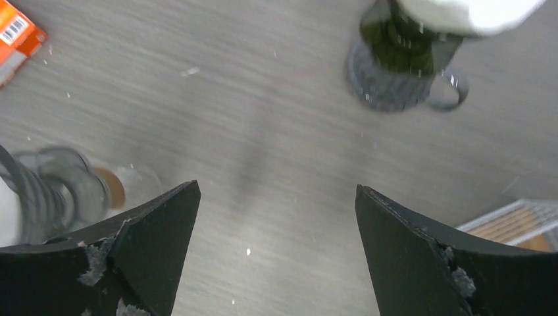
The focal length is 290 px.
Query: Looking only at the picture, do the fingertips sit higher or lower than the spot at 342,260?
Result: higher
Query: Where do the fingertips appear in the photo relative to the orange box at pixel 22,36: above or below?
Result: below
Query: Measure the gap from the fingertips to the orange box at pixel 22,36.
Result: 16.1 inches
